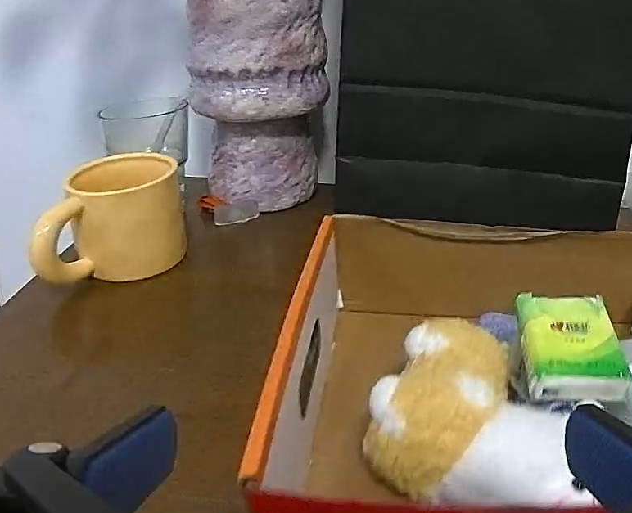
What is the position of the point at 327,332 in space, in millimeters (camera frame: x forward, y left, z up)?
(373, -7, -46)

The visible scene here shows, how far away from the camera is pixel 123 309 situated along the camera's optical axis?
442mm

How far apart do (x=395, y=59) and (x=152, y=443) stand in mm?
423

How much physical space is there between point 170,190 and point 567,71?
337 mm

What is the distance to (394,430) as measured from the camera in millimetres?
253

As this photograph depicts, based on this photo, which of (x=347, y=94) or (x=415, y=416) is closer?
(x=415, y=416)

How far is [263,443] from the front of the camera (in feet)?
0.72

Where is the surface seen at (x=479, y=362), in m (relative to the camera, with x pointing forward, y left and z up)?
(0.279, -0.077, -0.050)

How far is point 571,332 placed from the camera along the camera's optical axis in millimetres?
289

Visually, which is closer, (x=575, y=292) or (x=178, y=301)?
(x=575, y=292)

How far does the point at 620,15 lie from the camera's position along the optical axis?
423mm

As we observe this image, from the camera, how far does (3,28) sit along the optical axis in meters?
0.69

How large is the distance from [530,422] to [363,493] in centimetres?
9.0

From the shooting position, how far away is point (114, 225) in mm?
455

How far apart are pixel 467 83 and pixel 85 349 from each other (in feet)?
1.19

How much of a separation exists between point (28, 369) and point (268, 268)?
0.678ft

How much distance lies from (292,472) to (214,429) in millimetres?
80

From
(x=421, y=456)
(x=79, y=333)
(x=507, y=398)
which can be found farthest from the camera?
(x=79, y=333)

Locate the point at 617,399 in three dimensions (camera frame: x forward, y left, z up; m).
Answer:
(0.264, -0.144, -0.070)

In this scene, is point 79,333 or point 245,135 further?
point 245,135

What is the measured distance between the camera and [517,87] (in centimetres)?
47.5

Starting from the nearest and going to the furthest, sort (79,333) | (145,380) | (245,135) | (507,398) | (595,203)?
(507,398) < (145,380) < (79,333) < (595,203) < (245,135)

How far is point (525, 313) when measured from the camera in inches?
12.03
